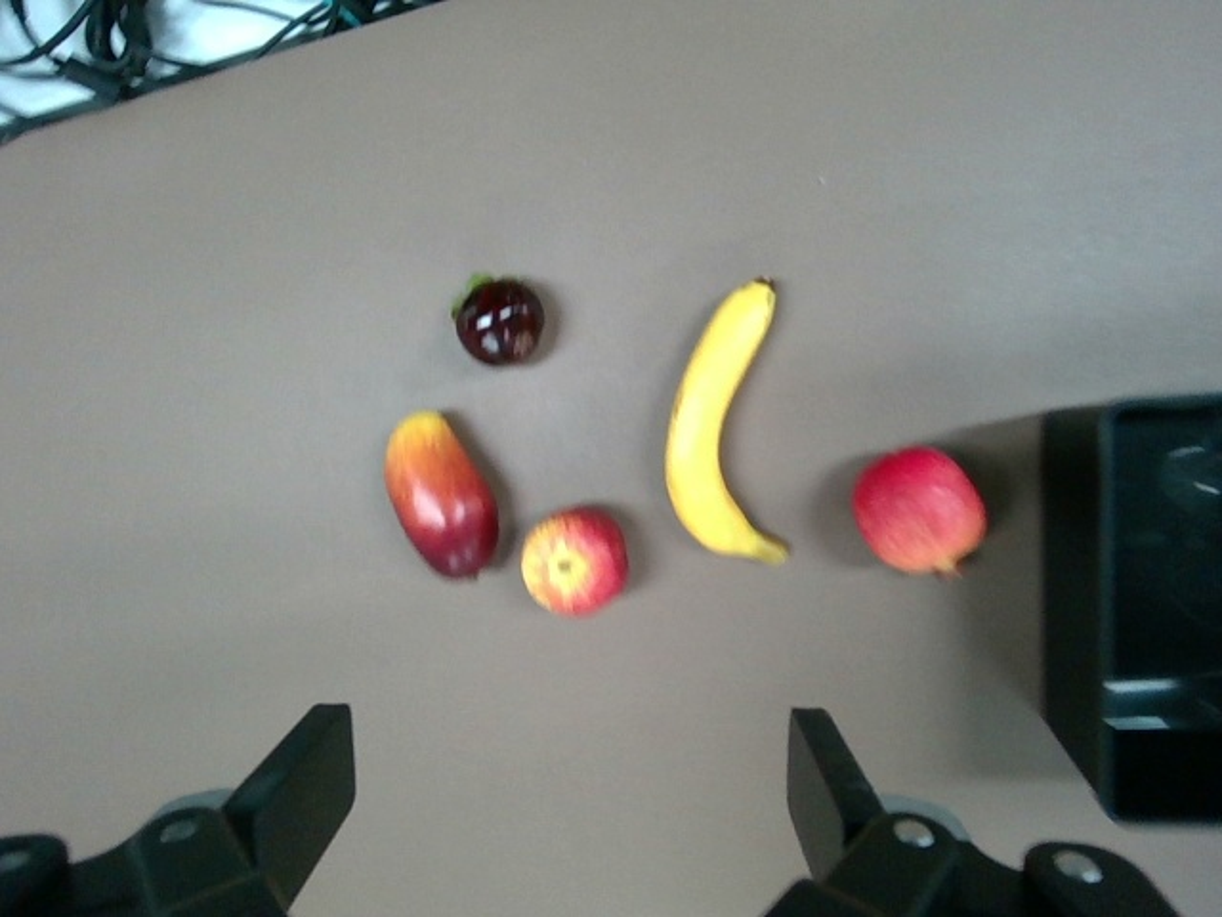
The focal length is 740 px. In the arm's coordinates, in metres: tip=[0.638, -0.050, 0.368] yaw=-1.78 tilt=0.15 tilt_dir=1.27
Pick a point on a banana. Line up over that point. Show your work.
Banana: pixel (701, 501)
Spot straight below the gripper: (678, 520)
Error right in the picture ≈ 0.017 m
Error up in the picture ≈ 0.014 m
Picture right, in the arm's axes = (cos(yaw), sin(yaw)) = (cos(-1.78), sin(-1.78)) = (-0.208, -0.978)
Picture up, in the arm's axes = (-sin(yaw), cos(yaw)) = (0.978, -0.208)
Move = error right · picture right + error up · picture up = 0.017 · (-0.208, -0.978) + 0.014 · (0.978, -0.208) = (0.010, -0.020) m
Goal = tip + move = (0.638, -0.050) + (0.010, -0.020) = (0.648, -0.070) m
Distance to move = √(0.010² + (-0.020)²) = 0.022 m
Already lined up (within 0.02 m)? 0.022 ≥ 0.02, so no
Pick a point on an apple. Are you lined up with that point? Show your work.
Apple: pixel (575, 554)
Spot straight below the gripper: (678, 520)
Error right in the picture ≈ -0.065 m
Error up in the picture ≈ -0.019 m
Picture right, in the arm's axes = (cos(yaw), sin(yaw)) = (cos(-1.78), sin(-1.78)) = (-0.208, -0.978)
Picture up, in the arm's axes = (-sin(yaw), cos(yaw)) = (0.978, -0.208)
Move = error right · picture right + error up · picture up = -0.065 · (-0.208, -0.978) + (-0.019) · (0.978, -0.208) = (-0.005, 0.068) m
Goal = tip + move = (0.638, -0.050) + (-0.005, 0.068) = (0.633, 0.018) m
Distance to move = √((-0.005)² + 0.068²) = 0.068 m
Lined up (within 0.02 m)? 0.068 ≥ 0.02, so no
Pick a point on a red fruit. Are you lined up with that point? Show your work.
Red fruit: pixel (919, 511)
Spot straight below the gripper: (678, 520)
Error right in the picture ≈ 0.148 m
Error up in the picture ≈ 0.012 m
Picture right, in the arm's axes = (cos(yaw), sin(yaw)) = (cos(-1.78), sin(-1.78)) = (-0.208, -0.978)
Picture up, in the arm's axes = (-sin(yaw), cos(yaw)) = (0.978, -0.208)
Move = error right · picture right + error up · picture up = 0.148 · (-0.208, -0.978) + 0.012 · (0.978, -0.208) = (-0.019, -0.147) m
Goal = tip + move = (0.638, -0.050) + (-0.019, -0.147) = (0.619, -0.197) m
Distance to move = √((-0.019)² + (-0.147)²) = 0.148 m
Lined up (within 0.02 m)? 0.148 ≥ 0.02, so no
